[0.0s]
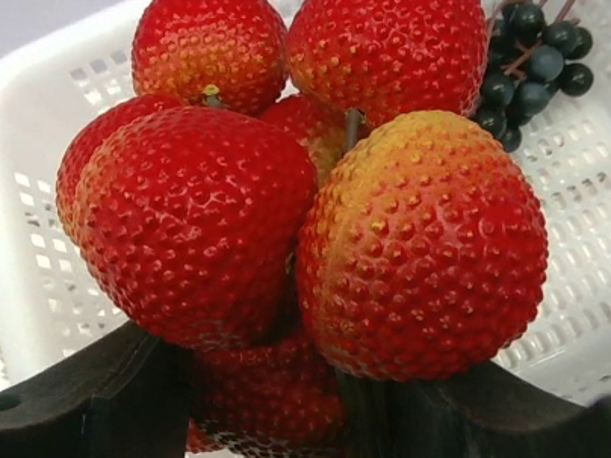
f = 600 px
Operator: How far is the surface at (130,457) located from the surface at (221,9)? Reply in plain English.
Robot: It's about 8.9 centimeters.
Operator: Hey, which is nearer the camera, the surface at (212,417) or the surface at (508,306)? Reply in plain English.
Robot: The surface at (508,306) is the nearer one.
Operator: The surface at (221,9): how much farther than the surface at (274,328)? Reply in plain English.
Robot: 2.4 centimeters, approximately.
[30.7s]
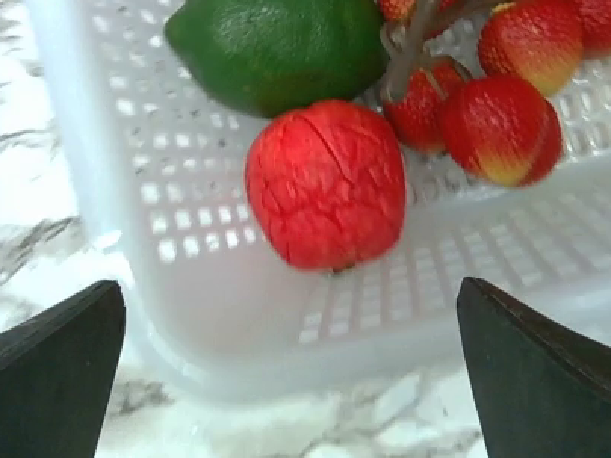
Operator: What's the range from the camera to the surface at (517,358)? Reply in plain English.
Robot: About 10.6 centimeters from the camera.
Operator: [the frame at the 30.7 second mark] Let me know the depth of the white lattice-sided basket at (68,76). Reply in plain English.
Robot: Maybe 19.3 centimeters.
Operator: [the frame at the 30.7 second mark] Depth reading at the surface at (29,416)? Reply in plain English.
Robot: The depth is 10.0 centimeters.
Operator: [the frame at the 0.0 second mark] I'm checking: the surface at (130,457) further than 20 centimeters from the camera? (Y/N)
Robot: N.
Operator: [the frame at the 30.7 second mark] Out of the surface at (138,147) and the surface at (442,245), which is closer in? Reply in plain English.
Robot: The closer one is the surface at (138,147).
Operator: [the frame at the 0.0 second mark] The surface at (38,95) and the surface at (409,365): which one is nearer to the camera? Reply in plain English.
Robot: The surface at (409,365), I think.
